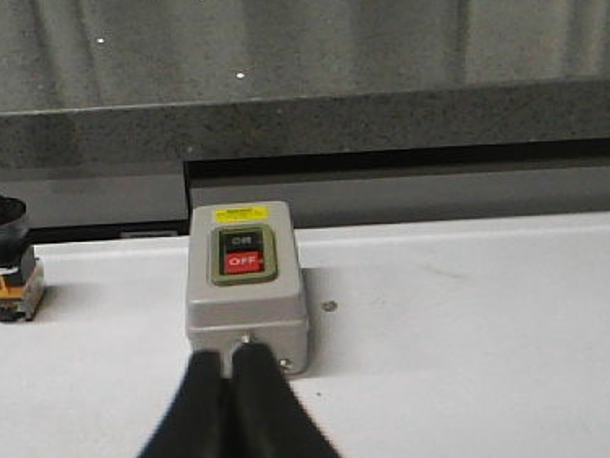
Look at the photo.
From the lens, the spot at pixel (132, 413) is about 38.3 cm away.
The spot at pixel (132, 413) and the spot at pixel (438, 117) are 25.5 cm apart.
Relative to the camera, the spot at pixel (609, 382) sits at a depth of 40.0 cm.
The spot at pixel (432, 130) and the spot at pixel (609, 382) sit about 17.9 cm from each other.
The estimated depth of the spot at pixel (438, 117) from the camera is 49.8 cm.
Relative to the camera, the spot at pixel (557, 179) sits at a depth of 54.0 cm.
